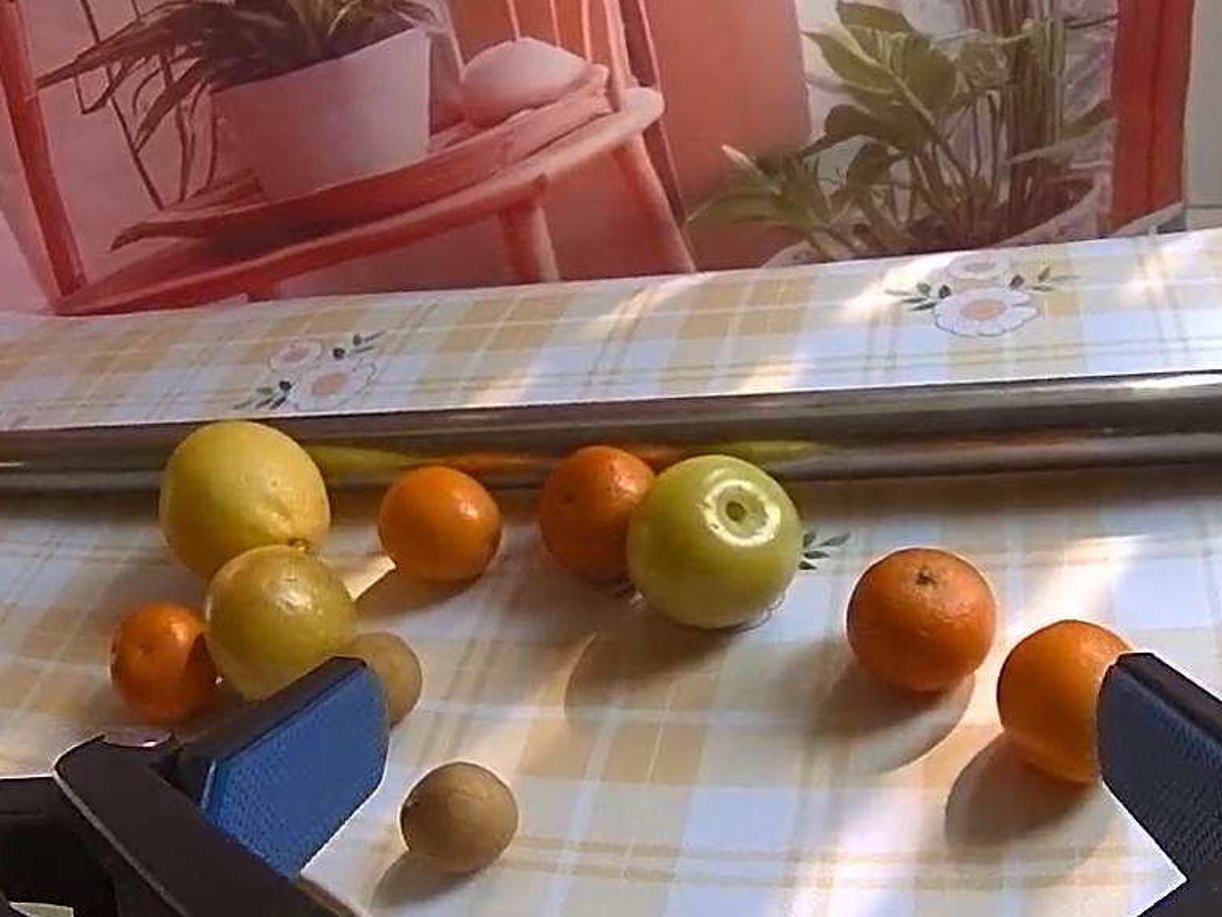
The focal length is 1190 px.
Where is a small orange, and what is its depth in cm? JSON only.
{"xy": [439, 522], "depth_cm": 34.9}
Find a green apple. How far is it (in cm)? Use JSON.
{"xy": [713, 537], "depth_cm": 30.7}
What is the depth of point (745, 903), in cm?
25.3
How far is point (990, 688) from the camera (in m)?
0.292
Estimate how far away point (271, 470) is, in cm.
35.3
